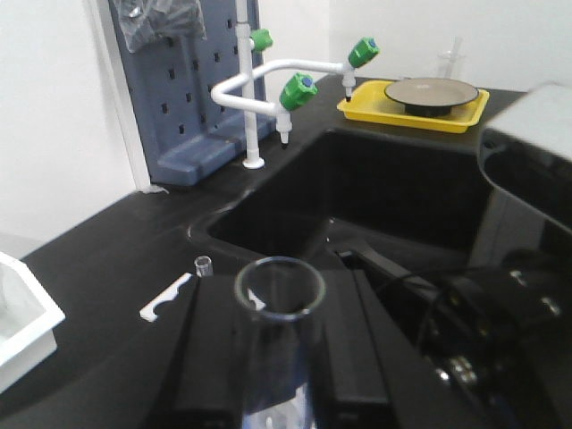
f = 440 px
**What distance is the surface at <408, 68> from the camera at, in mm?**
1325 mm

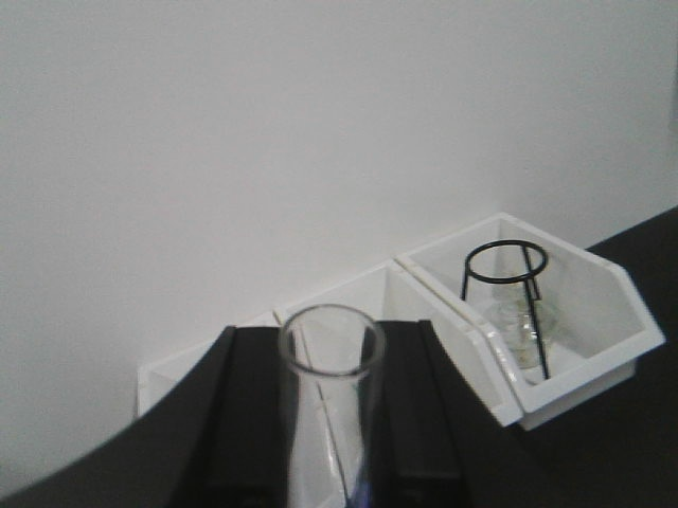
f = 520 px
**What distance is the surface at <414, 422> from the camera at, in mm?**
84 mm

